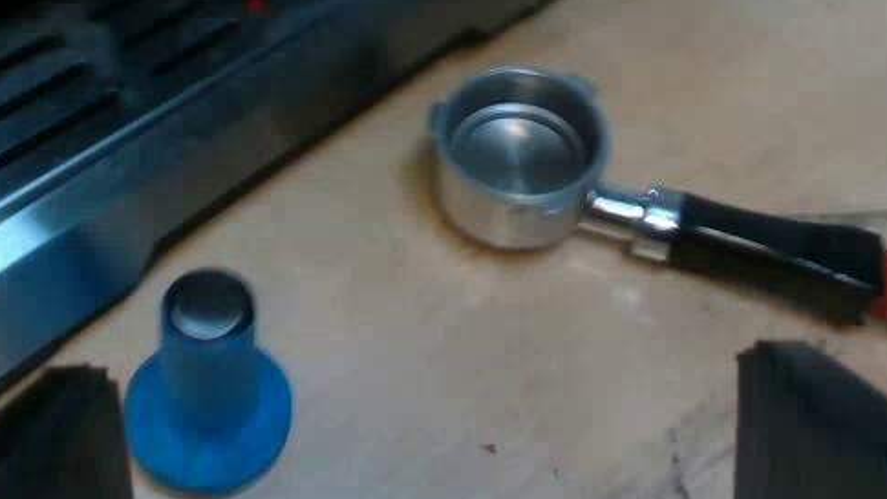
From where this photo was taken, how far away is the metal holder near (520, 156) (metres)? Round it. 0.40 m
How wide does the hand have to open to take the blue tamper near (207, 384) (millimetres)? 47 mm
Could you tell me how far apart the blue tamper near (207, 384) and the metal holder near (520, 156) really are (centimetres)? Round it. 15 cm
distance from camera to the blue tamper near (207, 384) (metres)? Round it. 0.30 m
